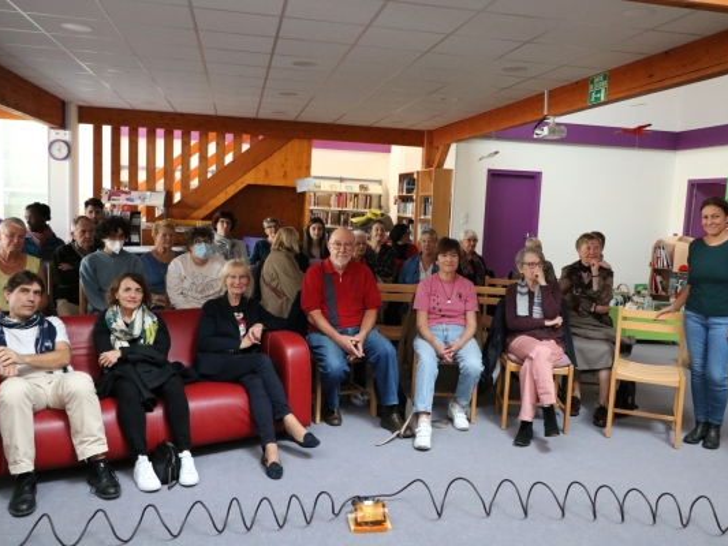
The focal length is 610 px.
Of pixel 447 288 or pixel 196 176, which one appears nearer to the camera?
pixel 447 288

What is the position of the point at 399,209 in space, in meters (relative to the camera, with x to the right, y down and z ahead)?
(0.61, -1.09, 10.43)

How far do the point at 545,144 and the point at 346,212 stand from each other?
400 cm

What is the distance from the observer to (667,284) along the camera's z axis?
8281 millimetres

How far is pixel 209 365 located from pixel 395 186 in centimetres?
851

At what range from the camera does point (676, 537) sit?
8.95ft

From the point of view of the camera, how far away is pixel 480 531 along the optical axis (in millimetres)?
2707

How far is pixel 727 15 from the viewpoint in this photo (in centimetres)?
362

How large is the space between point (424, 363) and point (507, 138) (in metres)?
6.00

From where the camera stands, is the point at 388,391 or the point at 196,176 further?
the point at 196,176

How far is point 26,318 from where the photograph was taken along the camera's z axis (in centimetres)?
312

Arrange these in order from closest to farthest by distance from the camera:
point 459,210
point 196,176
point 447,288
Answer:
point 447,288 < point 459,210 < point 196,176

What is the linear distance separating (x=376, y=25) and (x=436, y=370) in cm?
235

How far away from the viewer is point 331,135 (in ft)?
29.4

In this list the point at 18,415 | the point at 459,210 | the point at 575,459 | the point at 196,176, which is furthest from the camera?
the point at 196,176

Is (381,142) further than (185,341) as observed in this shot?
Yes

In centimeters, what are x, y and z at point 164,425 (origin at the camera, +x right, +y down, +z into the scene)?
(-104, 80, 322)

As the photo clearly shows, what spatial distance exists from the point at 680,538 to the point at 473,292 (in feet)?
6.57

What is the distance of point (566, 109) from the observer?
224 inches

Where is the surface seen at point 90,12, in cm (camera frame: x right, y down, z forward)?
(-183, -174, 412)

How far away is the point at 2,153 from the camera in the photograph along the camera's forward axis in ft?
39.7

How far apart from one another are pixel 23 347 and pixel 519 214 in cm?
757

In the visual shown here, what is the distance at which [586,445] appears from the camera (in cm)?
383
